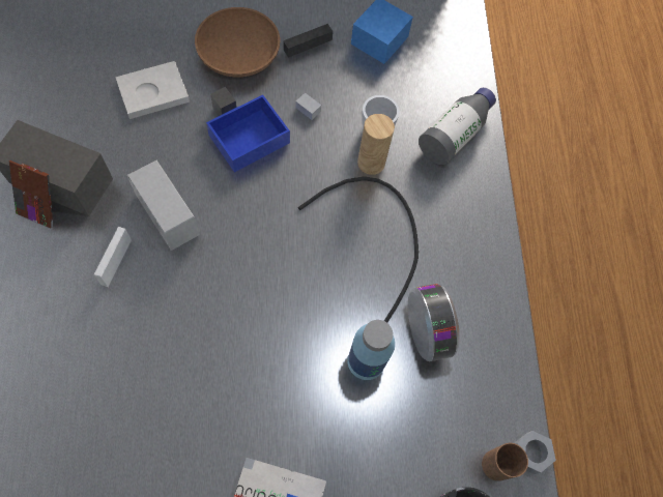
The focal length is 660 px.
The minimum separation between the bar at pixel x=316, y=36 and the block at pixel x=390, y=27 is 2.7 centimeters.
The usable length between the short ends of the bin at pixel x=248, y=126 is 8.0 centimeters.
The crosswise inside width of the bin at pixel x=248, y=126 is 6.1 centimeters.
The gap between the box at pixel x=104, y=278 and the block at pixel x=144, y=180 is 3.4 centimeters.
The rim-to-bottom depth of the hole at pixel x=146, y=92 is 0.4 centimeters.
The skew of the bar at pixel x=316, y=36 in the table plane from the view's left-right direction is 29°.
